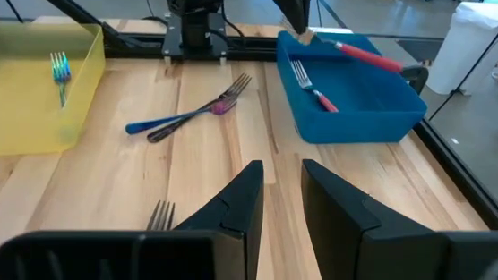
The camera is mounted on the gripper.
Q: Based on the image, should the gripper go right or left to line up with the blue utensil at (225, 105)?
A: Left
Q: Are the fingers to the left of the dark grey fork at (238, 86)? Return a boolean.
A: False
